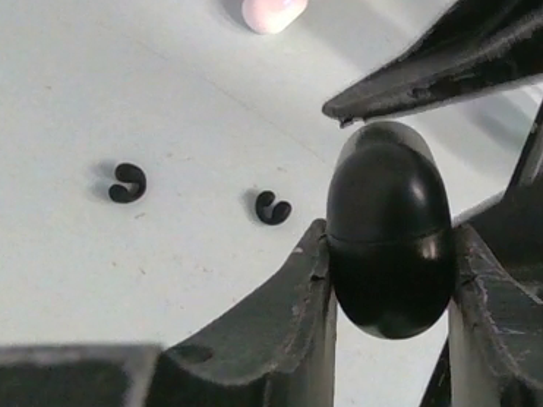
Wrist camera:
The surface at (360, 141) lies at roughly 5.0 inches from the camera.
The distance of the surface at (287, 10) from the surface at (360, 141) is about 16.7 inches.
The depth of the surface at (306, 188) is 19.7 inches.
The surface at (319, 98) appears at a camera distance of 21.0 inches.
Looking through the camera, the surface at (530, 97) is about 24.7 inches away.
